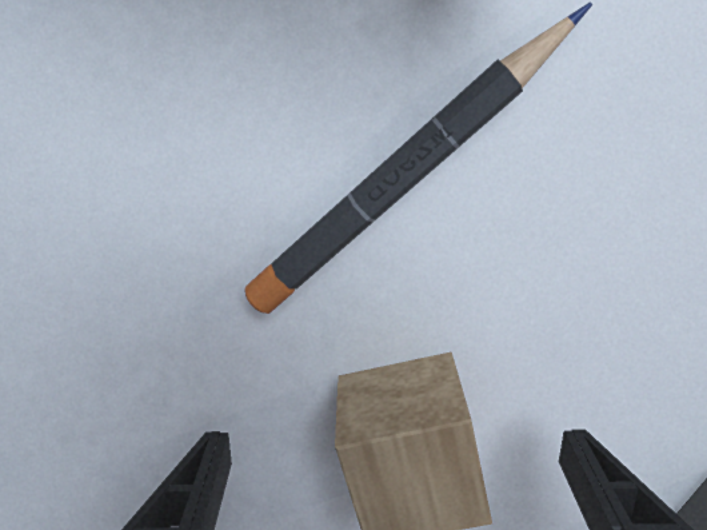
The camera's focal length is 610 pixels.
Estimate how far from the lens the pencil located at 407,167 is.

140 mm.

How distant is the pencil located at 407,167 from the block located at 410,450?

65 mm.

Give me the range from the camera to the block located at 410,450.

141 mm.

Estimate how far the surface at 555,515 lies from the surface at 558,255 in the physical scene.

88 mm.

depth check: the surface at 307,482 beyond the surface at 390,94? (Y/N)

Y.

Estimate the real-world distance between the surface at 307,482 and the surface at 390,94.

116 mm.

